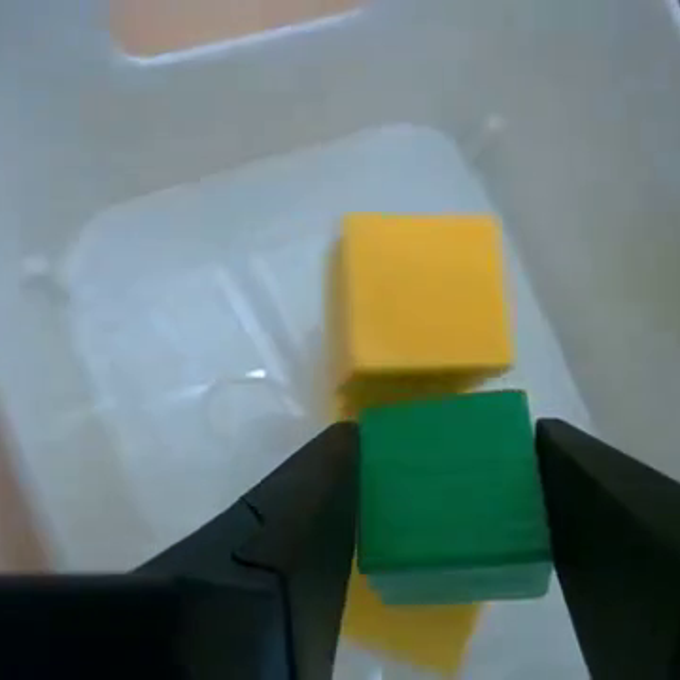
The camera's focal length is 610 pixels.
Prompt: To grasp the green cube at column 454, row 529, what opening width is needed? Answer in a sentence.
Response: It's about 2.8 cm across.

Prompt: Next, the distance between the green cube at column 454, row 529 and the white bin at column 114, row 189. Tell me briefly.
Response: Looks like 13.1 cm.

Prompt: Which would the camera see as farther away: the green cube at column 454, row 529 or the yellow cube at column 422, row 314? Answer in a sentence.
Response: My answer is the yellow cube.

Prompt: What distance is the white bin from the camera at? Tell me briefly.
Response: Roughly 16.5 cm from the viewpoint.

